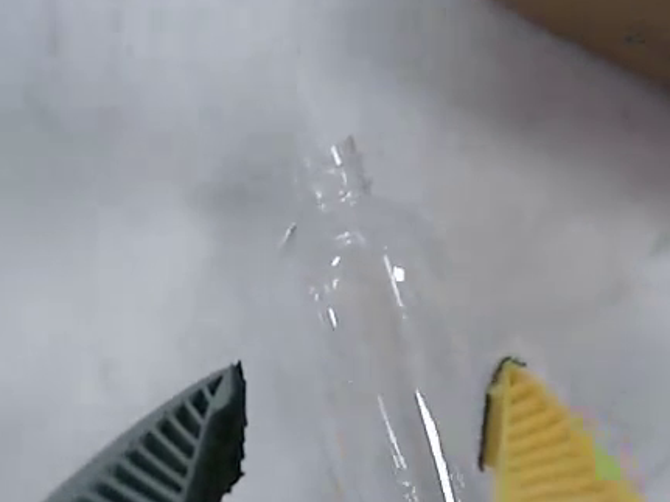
What distance is pixel (132, 473) from the camera at?
a) 45mm
b) 96mm
Answer:
b) 96mm
How far is pixel (462, 423) away from pixel (633, 84)?
a) 102mm
b) 213mm
c) 444mm
d) 49mm
Answer:
a) 102mm
How far away does pixel (383, 442) sit from the point where this was shot?
a) 828mm
b) 1714mm
c) 193mm
d) 400mm
Answer:
c) 193mm
What depth does the camera see pixel (565, 3) at?
a) 171mm
b) 305mm
Answer:
a) 171mm
97mm — is pixel (633, 84) closer than that to the camera?
a) Yes
b) No
Answer:
b) No
How far is pixel (356, 501) from pixel (383, 442)?
Answer:
18mm
Give me the depth of pixel (195, 143).
a) 177mm
b) 60mm
c) 103mm
Answer:
a) 177mm
How far into the scene is pixel (462, 423), counting from the camera?
a) 196mm
b) 346mm
Answer:
a) 196mm
